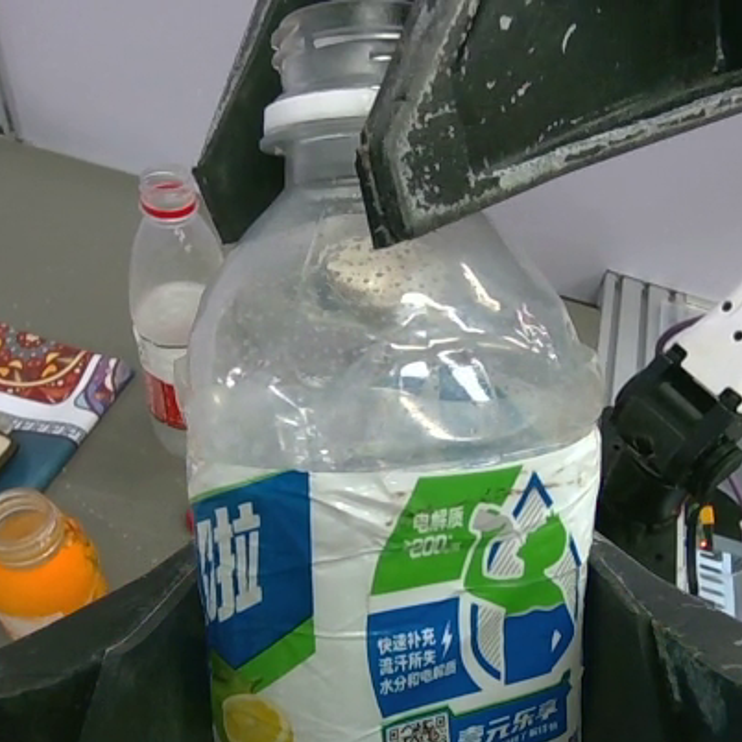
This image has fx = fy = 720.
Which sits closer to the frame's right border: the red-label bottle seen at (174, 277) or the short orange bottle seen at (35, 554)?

the red-label bottle

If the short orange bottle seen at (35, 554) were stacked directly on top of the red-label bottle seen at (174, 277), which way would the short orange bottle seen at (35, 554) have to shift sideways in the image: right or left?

right

